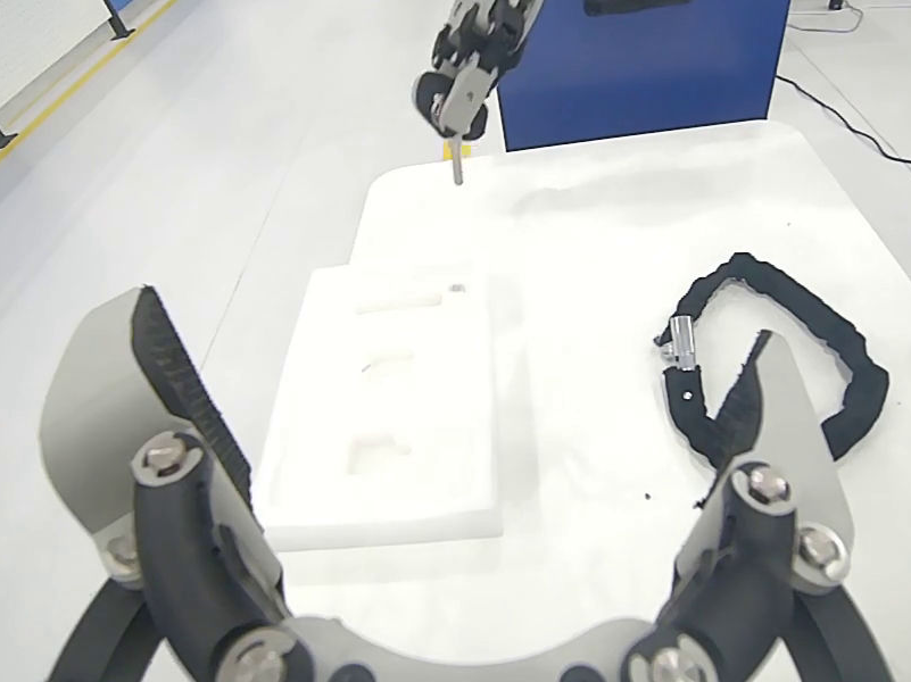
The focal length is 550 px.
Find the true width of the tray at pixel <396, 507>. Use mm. 197 mm
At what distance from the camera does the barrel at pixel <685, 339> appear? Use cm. 48 cm
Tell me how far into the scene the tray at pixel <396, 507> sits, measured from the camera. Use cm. 42 cm
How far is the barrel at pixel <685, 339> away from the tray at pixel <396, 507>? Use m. 0.28 m
